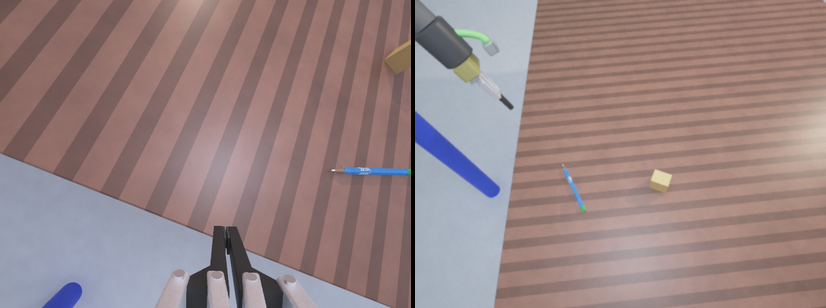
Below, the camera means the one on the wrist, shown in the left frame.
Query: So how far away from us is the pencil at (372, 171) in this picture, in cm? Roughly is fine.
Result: Around 26 cm
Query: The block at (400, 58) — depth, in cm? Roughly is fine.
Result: Around 31 cm
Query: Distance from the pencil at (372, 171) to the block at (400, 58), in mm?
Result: Around 198 mm
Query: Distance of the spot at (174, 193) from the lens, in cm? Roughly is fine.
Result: Around 21 cm
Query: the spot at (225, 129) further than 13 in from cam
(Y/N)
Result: N
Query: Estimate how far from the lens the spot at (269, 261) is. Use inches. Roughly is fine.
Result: Around 43 in
